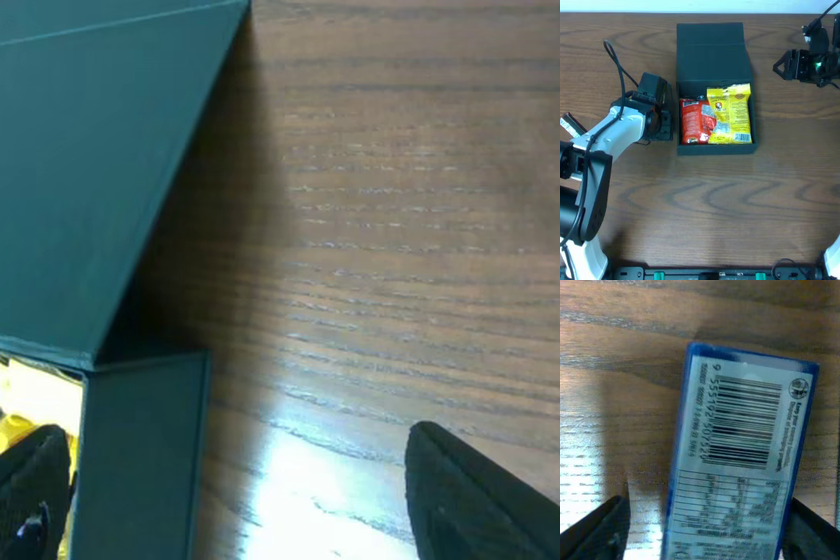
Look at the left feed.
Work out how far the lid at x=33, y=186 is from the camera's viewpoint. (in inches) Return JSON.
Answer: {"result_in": 8.4}
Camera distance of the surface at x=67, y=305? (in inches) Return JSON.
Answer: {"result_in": 6.9}
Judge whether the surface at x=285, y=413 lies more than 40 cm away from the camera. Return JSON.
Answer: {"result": false}
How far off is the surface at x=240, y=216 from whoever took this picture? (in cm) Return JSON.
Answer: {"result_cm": 23.3}
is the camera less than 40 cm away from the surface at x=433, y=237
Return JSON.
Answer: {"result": true}
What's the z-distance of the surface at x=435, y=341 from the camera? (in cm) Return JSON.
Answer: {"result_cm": 20.0}
